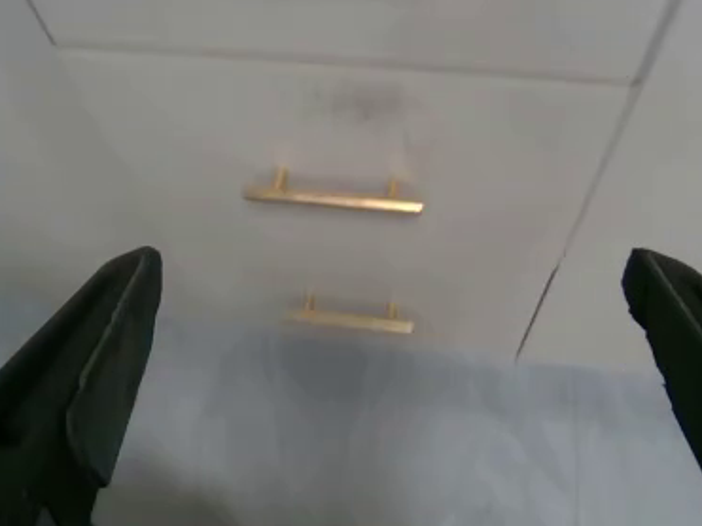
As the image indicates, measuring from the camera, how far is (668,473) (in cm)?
73.6

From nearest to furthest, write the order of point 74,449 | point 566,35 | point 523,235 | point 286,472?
1. point 74,449
2. point 566,35
3. point 523,235
4. point 286,472

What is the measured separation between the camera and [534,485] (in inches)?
29.11

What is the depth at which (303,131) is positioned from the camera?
44.7 centimetres

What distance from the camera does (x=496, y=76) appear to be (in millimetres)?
380

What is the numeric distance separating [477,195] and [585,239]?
106 millimetres

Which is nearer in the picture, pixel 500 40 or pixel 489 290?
pixel 500 40

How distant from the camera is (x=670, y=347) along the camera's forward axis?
117mm

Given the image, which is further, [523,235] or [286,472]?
[286,472]

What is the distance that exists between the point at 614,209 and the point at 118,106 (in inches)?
14.87

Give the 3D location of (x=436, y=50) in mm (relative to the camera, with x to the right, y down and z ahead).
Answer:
(50, -126, 369)

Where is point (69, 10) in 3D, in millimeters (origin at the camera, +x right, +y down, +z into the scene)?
(-172, -154, 380)

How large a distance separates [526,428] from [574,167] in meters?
0.42

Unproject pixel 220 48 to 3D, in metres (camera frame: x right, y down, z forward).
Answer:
(-0.082, -0.134, 0.391)

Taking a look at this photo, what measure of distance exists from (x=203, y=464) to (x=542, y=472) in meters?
0.42

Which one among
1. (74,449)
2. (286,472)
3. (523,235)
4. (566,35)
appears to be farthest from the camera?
(286,472)

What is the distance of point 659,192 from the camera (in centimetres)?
45.2

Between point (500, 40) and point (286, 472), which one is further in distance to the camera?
point (286, 472)

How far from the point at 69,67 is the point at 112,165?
0.11 m

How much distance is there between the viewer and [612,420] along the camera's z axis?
75.4 centimetres

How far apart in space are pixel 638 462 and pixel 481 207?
44.9 centimetres

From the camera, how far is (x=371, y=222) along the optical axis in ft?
1.76

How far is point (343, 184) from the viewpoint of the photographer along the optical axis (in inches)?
19.40
